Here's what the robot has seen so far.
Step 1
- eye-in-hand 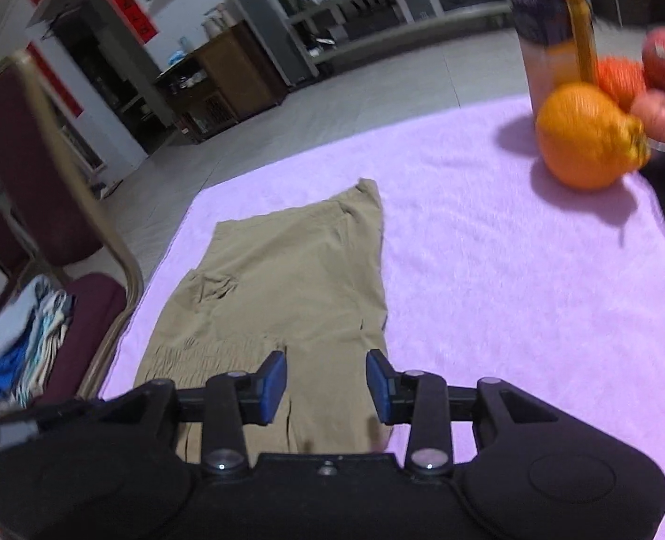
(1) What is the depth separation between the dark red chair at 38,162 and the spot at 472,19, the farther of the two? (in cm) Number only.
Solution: 121.3
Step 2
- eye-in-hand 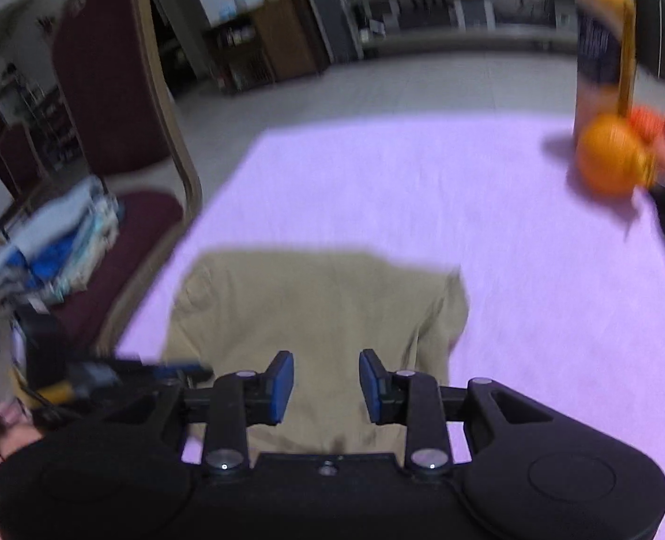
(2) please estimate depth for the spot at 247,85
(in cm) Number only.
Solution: 231.6
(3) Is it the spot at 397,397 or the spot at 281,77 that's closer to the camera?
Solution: spot at 397,397
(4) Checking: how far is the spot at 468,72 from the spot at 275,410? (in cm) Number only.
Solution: 205.3
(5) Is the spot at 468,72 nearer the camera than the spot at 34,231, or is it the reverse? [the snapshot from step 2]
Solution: spot at 34,231
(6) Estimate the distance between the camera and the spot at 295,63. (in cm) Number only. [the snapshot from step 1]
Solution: 199.4
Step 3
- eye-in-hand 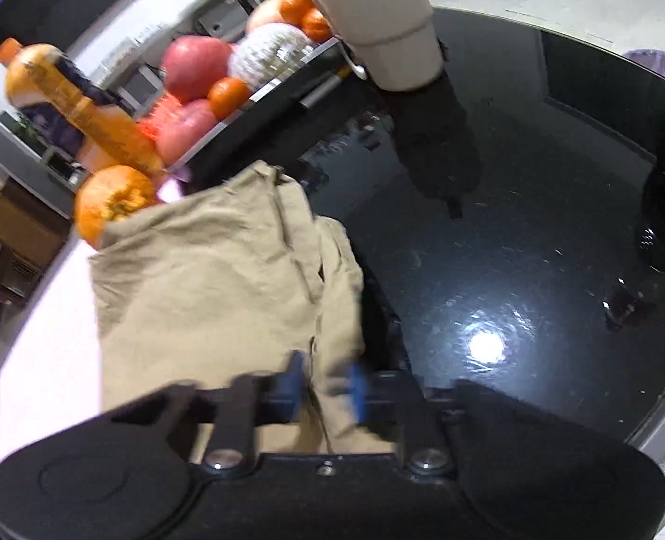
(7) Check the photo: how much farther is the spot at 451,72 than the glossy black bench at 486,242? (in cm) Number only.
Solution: 8.8
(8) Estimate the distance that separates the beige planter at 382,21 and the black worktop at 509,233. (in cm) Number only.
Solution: 18.7
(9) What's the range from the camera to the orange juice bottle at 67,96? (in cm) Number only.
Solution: 25.4
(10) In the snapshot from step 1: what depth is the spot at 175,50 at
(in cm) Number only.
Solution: 212.1
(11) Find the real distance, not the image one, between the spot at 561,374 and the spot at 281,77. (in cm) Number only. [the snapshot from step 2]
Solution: 247.9
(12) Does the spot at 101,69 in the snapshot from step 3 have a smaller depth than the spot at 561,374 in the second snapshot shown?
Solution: no
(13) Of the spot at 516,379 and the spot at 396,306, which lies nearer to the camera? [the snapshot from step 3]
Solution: spot at 516,379
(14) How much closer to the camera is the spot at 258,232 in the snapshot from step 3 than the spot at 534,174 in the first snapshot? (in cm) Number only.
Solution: 10.8
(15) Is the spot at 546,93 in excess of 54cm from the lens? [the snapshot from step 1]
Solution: no
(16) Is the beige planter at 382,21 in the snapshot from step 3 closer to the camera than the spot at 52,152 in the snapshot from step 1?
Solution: yes
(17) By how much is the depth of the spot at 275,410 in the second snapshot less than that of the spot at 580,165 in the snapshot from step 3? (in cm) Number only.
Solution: 7.3
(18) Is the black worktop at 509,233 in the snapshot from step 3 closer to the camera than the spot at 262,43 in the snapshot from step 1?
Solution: yes
